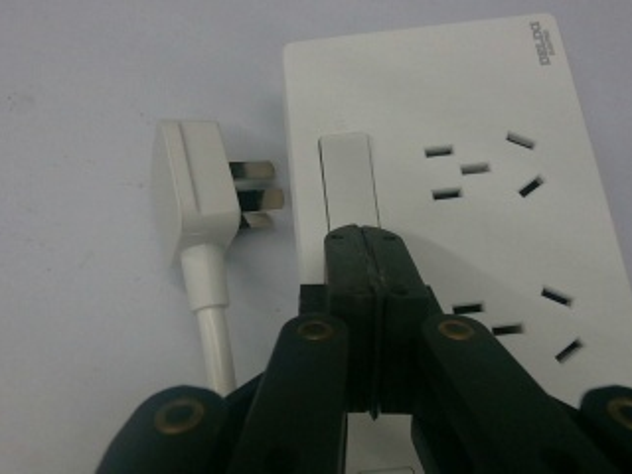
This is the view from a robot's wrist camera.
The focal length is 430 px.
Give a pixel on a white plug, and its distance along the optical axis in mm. 194,194, 110 mm
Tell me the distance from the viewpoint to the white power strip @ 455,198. Somewhere near 117 mm.
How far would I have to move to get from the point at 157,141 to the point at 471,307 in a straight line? I get 97 mm.
